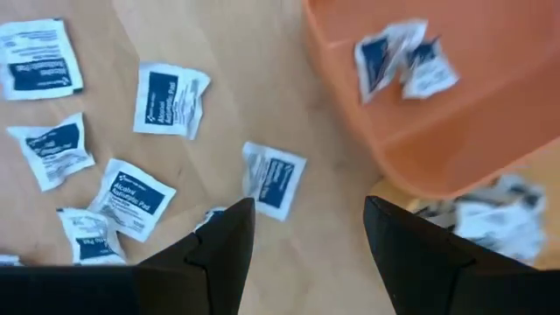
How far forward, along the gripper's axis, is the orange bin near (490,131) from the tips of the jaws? 7.2 centimeters
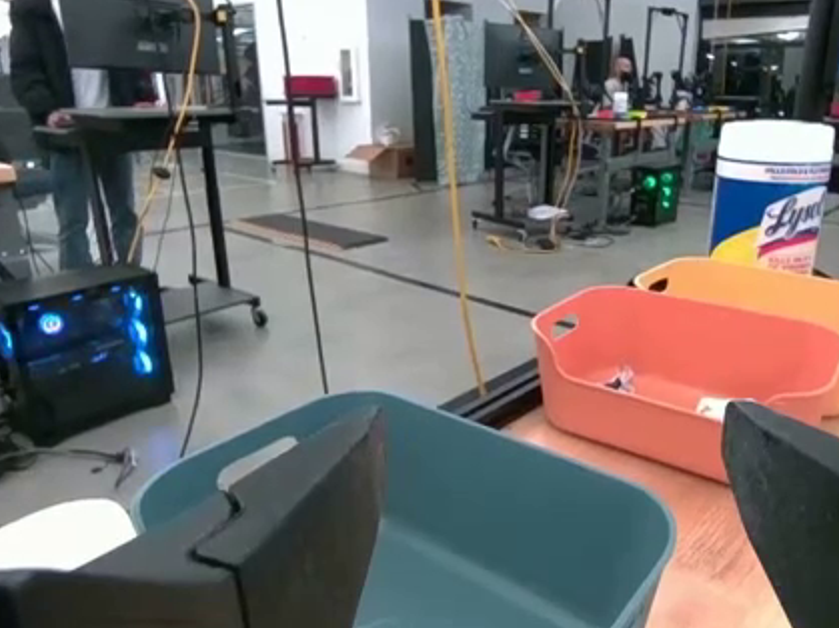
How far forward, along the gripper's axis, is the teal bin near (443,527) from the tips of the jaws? 18.7 centimeters
